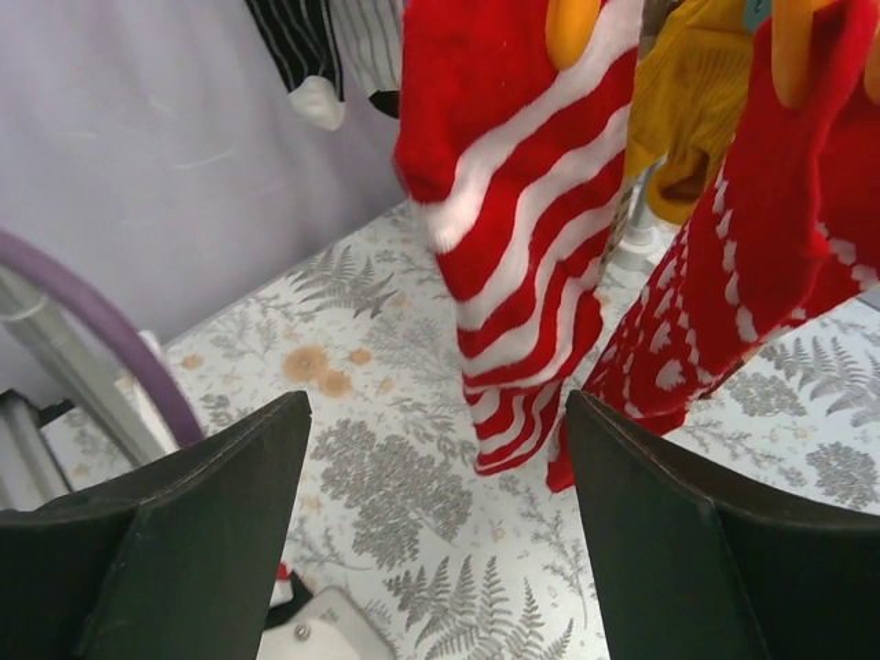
Operator: how much left or right till im lined up with the red-and-white sock at <509, 154>
No need to be exact.
Robot: 15 mm right
Operator: How far must I push the gripper forward so the fingertips line up with the red-and-white sock at <509, 154>? No need to be exact.
Robot: 17 mm
